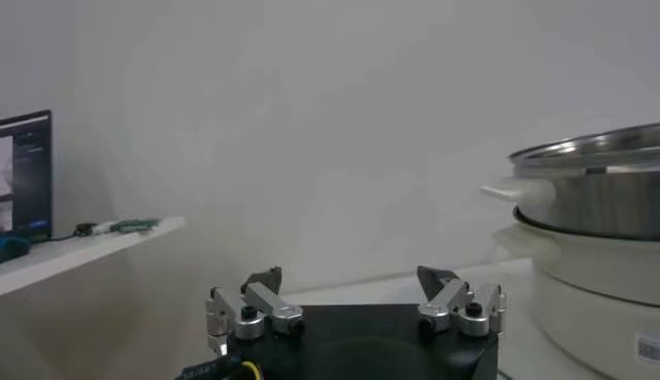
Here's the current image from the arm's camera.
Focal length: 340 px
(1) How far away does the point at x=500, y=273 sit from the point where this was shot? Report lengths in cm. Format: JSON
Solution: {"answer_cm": 60.6}
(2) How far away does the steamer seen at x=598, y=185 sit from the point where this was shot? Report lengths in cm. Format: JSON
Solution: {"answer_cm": 28.3}
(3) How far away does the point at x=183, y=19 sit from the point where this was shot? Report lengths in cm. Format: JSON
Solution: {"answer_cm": 68.1}
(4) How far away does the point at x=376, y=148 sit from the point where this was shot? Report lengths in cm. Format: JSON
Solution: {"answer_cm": 66.6}
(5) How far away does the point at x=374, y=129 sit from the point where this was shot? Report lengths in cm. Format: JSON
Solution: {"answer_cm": 66.2}
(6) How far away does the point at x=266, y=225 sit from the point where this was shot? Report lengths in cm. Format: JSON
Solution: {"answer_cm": 71.0}
